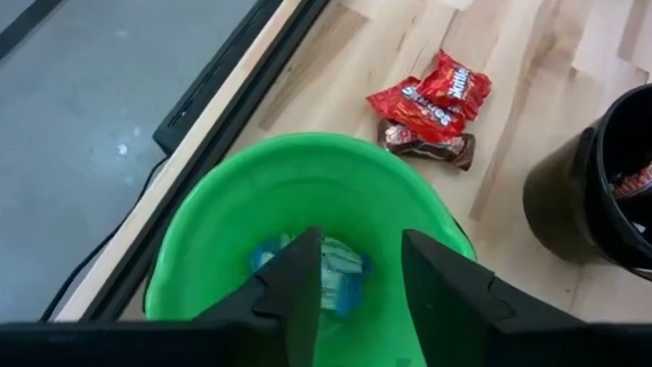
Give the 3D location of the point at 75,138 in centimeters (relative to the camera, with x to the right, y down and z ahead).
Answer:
(-80.4, -14.4, 118.6)

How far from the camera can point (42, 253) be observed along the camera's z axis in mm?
1090

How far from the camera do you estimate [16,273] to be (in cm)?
107.0

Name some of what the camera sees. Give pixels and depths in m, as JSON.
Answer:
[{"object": "brown bar", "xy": [427, 144], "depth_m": 0.343}]

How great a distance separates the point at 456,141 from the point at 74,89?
1334 mm

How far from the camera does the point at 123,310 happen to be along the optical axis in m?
0.303

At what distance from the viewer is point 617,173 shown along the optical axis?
343 mm

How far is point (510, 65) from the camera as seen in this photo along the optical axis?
404 mm

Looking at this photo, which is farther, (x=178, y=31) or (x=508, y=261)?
(x=178, y=31)

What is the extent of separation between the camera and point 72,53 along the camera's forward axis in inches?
49.78

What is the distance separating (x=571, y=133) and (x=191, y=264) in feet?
1.299

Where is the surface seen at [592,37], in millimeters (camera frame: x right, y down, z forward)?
(313, -172, 426)

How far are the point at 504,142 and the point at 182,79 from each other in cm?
116.6

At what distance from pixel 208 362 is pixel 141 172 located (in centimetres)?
128.1

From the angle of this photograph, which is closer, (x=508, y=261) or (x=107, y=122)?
(x=508, y=261)

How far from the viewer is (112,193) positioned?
115.3 cm

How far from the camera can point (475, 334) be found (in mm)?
64

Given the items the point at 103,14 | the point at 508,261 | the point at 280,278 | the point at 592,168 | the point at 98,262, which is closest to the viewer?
the point at 280,278
